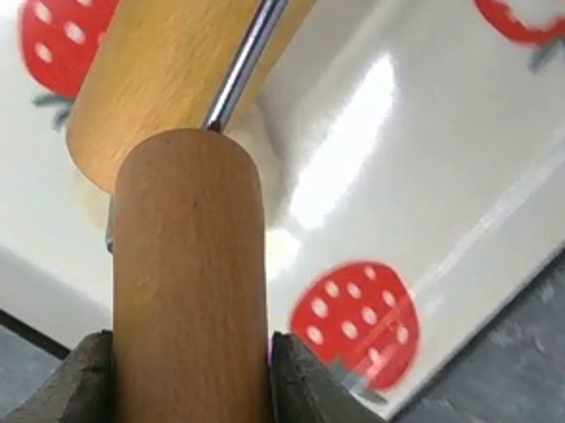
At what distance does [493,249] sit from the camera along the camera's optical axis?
27.4cm

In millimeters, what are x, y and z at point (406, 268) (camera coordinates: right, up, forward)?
(41, -20, 282)

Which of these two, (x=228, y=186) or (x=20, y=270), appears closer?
(x=228, y=186)

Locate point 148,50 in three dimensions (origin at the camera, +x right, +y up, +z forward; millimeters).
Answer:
(-30, 36, 185)

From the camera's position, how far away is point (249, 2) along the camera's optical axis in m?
0.174

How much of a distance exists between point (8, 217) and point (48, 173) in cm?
2.6

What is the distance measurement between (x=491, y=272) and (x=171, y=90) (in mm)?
138

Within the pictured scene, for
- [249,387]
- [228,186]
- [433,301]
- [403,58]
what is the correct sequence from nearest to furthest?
[249,387]
[228,186]
[403,58]
[433,301]

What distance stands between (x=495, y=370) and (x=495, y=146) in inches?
3.45

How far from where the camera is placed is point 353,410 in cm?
10.4

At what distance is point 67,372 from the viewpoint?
118mm

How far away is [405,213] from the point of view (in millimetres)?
273

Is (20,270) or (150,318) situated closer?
(150,318)

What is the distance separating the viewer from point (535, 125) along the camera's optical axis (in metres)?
0.253

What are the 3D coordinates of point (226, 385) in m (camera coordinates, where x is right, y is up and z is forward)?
(-0.008, -0.025, 0.119)

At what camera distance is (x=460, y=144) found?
259mm

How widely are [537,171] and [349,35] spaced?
71 mm

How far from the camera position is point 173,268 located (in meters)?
0.130

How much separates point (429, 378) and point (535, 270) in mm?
57

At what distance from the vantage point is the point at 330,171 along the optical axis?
27.0 cm

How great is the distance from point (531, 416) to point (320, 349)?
0.080m

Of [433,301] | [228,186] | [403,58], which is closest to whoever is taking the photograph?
[228,186]

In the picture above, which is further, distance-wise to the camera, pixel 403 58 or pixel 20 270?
pixel 20 270
